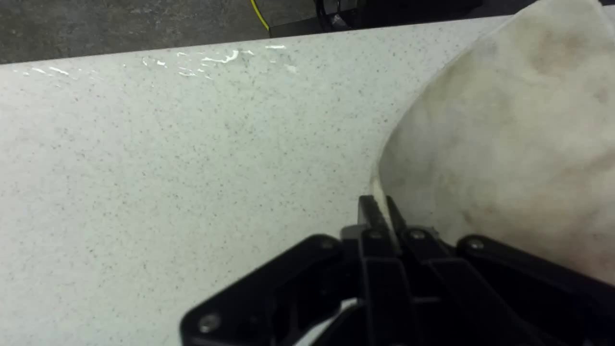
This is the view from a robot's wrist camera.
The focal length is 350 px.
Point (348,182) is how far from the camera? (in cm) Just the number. 28.4
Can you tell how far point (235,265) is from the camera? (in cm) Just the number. 30.4
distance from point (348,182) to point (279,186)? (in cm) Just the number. 5.7
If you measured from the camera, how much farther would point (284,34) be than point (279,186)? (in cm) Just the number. 75.8
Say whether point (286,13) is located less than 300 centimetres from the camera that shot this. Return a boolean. true
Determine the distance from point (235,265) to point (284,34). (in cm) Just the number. 89.3
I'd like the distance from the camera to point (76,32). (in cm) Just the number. 122.0
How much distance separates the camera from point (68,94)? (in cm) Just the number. 29.6
